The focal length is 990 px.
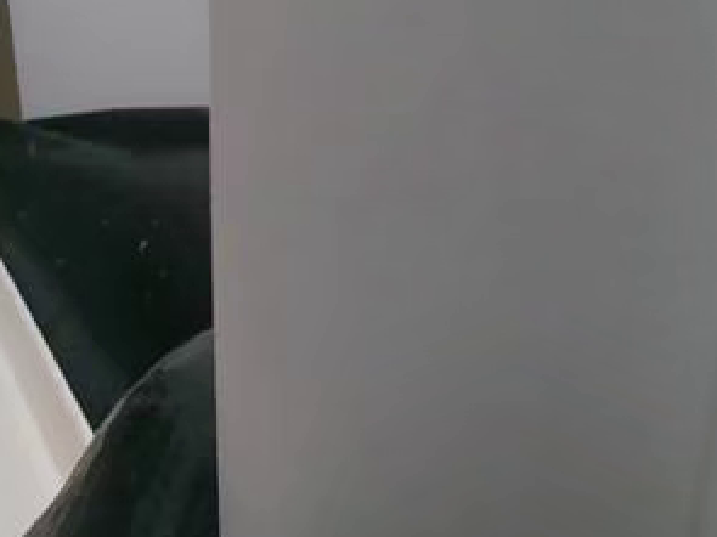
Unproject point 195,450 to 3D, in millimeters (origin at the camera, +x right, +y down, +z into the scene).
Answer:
(-11, 12, 66)

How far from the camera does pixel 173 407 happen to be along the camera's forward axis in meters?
0.069

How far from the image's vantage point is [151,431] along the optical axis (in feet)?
0.220

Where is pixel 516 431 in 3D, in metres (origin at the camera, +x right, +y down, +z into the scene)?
(0.009, 0.009, 0.054)

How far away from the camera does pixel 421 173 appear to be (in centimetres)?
5.3

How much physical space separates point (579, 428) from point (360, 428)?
0.48 inches

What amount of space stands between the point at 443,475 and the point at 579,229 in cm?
1.5

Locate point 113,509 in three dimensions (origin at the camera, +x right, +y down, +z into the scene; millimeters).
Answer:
(-15, 15, 61)

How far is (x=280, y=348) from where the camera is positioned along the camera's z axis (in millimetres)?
57

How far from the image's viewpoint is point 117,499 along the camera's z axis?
6.2cm

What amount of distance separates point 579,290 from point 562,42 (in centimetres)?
1.3

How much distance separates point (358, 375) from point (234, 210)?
0.48 inches

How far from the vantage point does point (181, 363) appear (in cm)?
7.4

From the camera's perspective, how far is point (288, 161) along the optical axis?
0.182 feet

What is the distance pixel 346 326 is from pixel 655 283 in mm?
17

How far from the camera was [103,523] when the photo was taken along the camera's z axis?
0.061 metres

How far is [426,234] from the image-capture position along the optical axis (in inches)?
2.10
